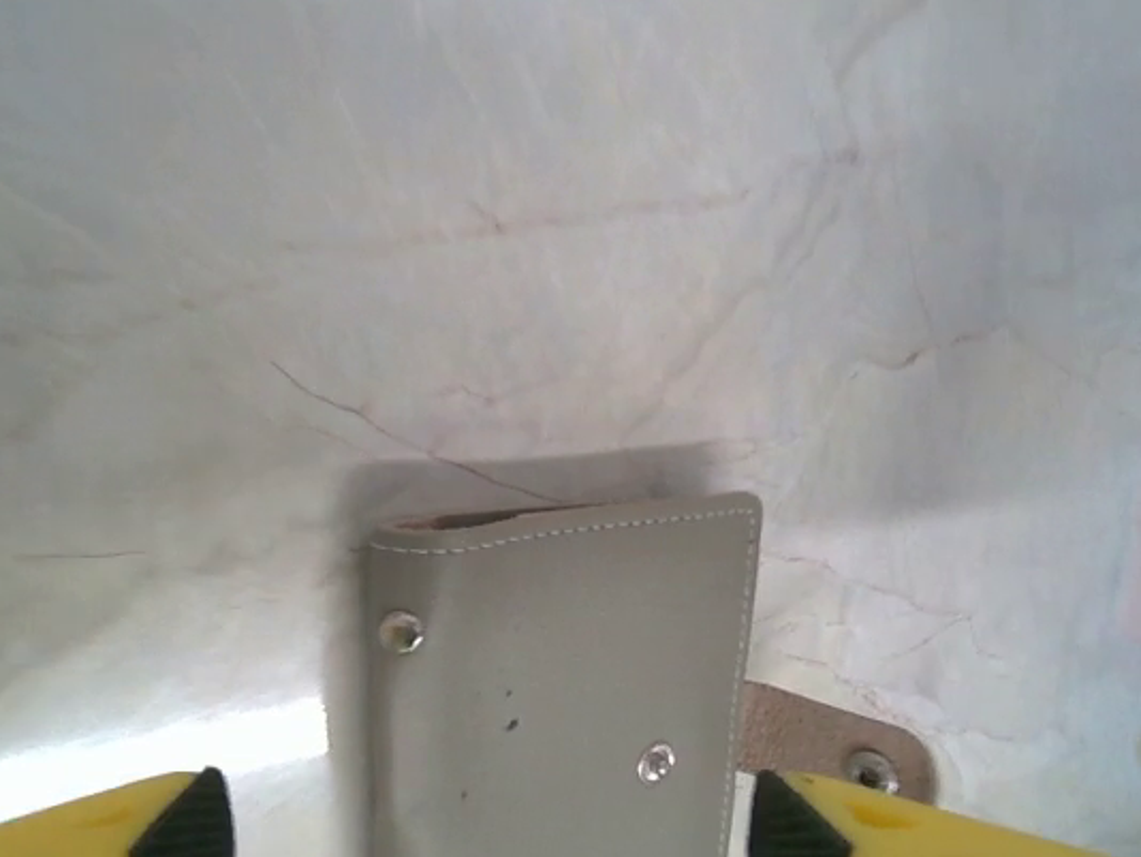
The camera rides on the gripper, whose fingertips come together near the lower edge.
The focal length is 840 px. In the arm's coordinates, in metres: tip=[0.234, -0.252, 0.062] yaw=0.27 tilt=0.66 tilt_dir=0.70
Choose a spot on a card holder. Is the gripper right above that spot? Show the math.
Card holder: pixel (560, 768)
Spot straight below the gripper: (299, 667)
Offset right in the image ≈ 0.042 m
Offset up in the image ≈ -0.024 m
Image right, in the arm's axes = (cos(yaw), sin(yaw)) = (cos(0.27), sin(0.27)) = (0.964, 0.267)
Image up, in the arm's axes = (-sin(yaw), cos(yaw)) = (-0.267, 0.964)
Move = offset right × image right + offset up × image up = 0.042 × (0.964, 0.267) + (-0.024) × (-0.267, 0.964) = (0.047, -0.012) m
Goal = tip + move = (0.234, -0.252) + (0.047, -0.012) = (0.281, -0.264) m
Length of the move = √(0.047² + (-0.012)²) = 0.049 m
Lined up (within 0.02 m)? 0.049 ≥ 0.02, so no
